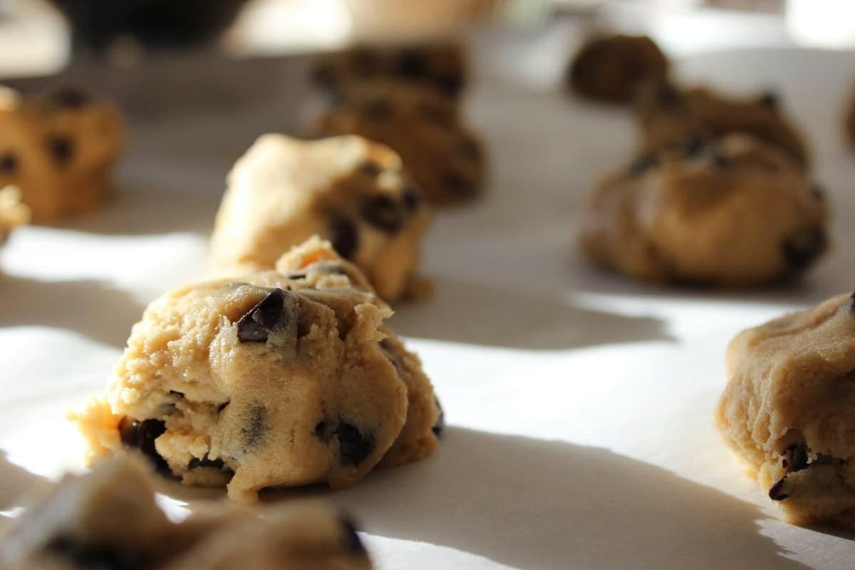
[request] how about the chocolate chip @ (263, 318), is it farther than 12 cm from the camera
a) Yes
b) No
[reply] a
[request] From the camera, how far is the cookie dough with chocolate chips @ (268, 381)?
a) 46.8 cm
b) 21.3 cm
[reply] b
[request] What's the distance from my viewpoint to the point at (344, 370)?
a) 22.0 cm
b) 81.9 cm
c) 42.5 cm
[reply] a
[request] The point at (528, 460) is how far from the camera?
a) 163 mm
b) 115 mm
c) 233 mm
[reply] c
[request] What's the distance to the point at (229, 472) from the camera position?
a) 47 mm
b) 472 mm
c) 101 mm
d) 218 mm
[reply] d
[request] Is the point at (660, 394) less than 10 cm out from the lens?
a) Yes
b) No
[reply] b
